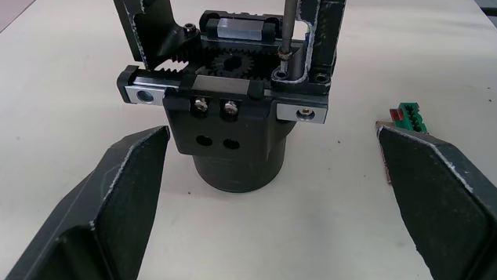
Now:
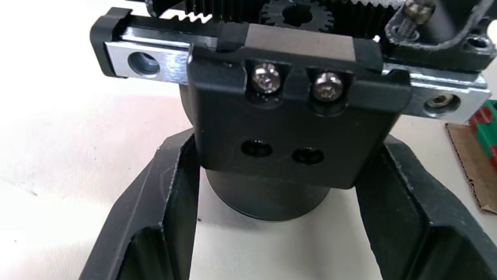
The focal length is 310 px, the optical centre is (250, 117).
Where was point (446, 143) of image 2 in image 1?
[373, 136]
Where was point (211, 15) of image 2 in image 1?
[188, 62]
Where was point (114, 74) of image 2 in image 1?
[130, 102]
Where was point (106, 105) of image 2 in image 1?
[126, 118]
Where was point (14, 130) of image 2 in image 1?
[66, 138]
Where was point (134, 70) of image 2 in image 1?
[140, 99]
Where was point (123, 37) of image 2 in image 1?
[134, 82]
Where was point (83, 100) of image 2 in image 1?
[111, 115]
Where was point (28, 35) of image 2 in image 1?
[70, 68]
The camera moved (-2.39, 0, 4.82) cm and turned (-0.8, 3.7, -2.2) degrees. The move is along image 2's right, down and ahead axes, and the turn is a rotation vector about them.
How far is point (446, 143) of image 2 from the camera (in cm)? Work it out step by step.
Match in image 1: (373, 136)
Lens distortion: small
With the camera's turn undone = (373, 136) rotated by (0.8, -3.7, 2.2) degrees = (350, 135)
Parallax in x = 350 - 446 = -96 px
Pixels from centre = 350 - 250 = 100 px
Depth = (focal length * move right - pixels from centre * move ahead) / parallax = (310 * (-2.39) - 100 * 4.82) / (-96) = (-740.9 - 482) / (-96) = -1222.9 / (-96) = 12.7 cm
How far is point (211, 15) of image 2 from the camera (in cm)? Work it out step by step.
Match in image 1: (188, 62)
Lens distortion: small
With the camera's turn undone = (188, 62) rotated by (0.8, -3.7, 2.2) degrees = (169, 54)
Parallax in x = 169 - 211 = -42 px
Pixels from centre = 169 - 250 = -81 px
Depth = (focal length * move right - pixels from centre * move ahead) / parallax = (310 * (-2.39) - (-81) * 4.82) / (-42) = (-740.9 - (-390.42)) / (-42) = -350.48 / (-42) = 8.3 cm
